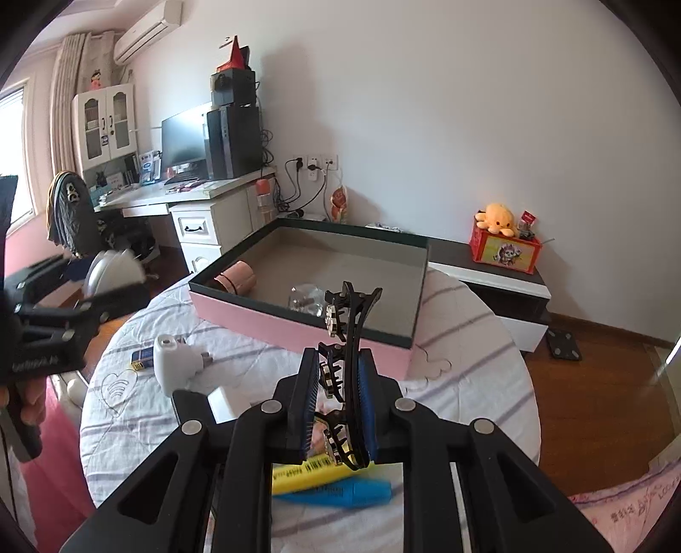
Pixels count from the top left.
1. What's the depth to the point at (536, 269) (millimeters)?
1024 mm
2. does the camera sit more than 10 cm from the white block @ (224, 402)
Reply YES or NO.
YES
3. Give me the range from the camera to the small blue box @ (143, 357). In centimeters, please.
25.0 cm
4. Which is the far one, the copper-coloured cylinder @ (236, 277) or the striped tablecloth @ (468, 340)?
the copper-coloured cylinder
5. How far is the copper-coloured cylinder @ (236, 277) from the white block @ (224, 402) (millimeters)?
191 mm
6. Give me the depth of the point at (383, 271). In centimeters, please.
42.0 cm
